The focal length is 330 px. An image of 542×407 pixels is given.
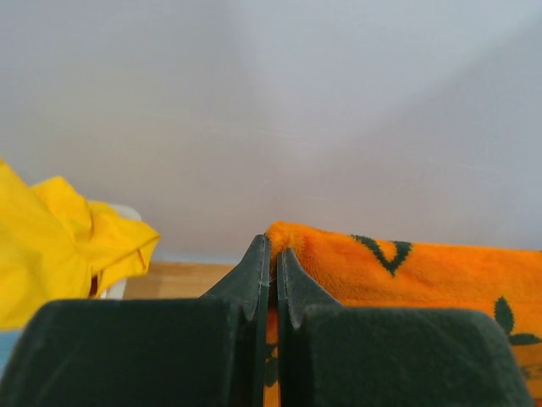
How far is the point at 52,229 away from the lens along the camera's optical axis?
1.083ft

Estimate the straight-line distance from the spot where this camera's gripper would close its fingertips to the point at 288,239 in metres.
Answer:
0.009

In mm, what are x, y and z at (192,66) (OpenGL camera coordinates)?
(-105, 177, -416)

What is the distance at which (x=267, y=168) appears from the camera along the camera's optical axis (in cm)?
50.7

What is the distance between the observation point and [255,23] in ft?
1.329

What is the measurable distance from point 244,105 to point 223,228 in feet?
0.661

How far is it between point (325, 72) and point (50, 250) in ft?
1.276

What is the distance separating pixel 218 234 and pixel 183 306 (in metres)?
0.523

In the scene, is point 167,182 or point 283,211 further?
point 283,211

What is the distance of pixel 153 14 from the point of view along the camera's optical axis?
1.244ft

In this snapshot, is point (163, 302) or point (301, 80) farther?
point (301, 80)

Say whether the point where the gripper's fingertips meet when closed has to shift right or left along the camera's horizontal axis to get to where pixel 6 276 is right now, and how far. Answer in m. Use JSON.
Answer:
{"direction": "left", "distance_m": 0.217}

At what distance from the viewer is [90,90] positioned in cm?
40.6

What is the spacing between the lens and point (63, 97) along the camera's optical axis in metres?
0.404

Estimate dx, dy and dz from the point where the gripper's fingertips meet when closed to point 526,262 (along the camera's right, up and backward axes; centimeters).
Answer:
(14.9, -1.5, -4.5)

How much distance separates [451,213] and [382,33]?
0.368 metres

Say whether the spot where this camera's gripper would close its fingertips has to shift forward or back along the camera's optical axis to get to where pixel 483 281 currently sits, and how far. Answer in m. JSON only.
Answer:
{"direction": "forward", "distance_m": 0.039}

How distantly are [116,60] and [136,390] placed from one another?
1.482 feet

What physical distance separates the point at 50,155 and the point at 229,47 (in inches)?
10.85

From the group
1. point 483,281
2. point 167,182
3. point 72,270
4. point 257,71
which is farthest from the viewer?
point 167,182

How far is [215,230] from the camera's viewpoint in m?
0.544

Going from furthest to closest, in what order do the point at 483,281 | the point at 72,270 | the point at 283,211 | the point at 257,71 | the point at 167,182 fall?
the point at 283,211 > the point at 167,182 > the point at 257,71 > the point at 72,270 > the point at 483,281

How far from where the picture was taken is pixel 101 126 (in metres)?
0.430

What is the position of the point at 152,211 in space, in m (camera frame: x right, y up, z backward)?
(-0.190, -0.008, -0.504)

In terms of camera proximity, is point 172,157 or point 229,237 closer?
point 172,157

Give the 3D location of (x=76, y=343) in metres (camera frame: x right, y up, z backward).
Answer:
(-0.019, -0.013, -0.031)

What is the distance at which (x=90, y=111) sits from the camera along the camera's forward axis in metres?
0.417
